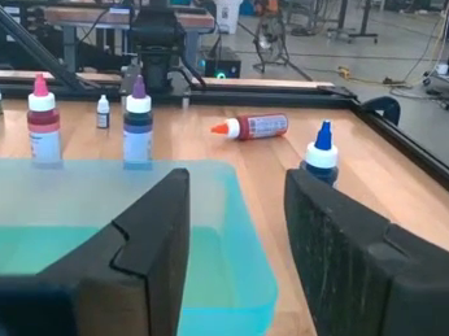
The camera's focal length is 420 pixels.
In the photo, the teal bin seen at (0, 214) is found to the left of the gripper.
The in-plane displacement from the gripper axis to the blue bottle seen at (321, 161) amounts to 94 millimetres to the right and 109 millimetres down.
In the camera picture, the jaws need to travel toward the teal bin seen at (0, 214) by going down.
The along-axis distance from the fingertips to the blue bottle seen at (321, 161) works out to 244 millimetres.
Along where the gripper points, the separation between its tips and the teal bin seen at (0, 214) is 241 millimetres.
